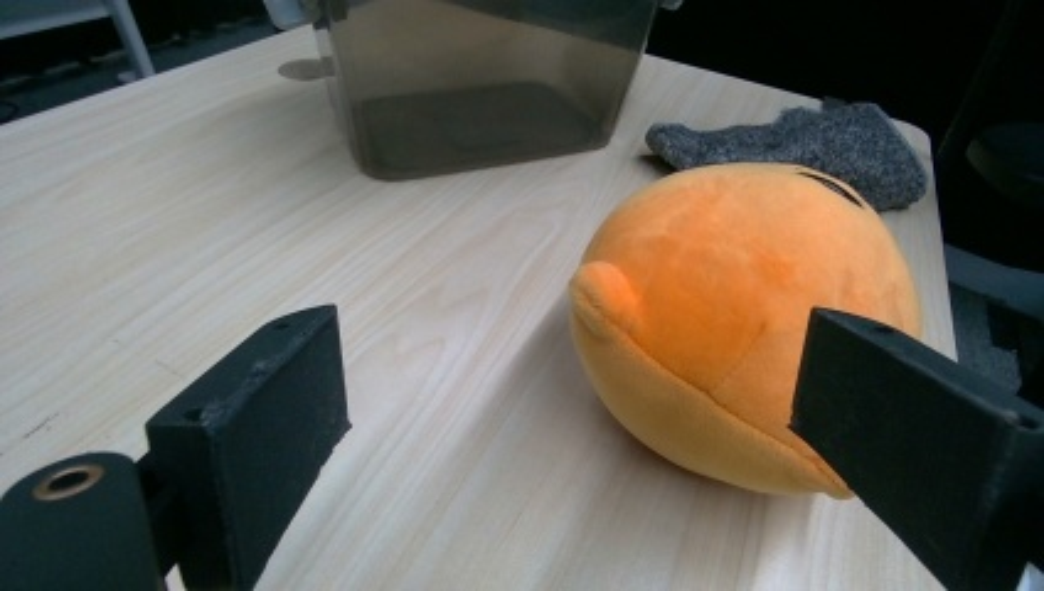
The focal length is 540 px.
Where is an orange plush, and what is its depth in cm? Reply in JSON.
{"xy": [739, 321], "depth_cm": 16.3}
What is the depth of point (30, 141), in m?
0.358
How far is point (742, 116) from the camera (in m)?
0.475
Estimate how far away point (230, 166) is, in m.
0.354
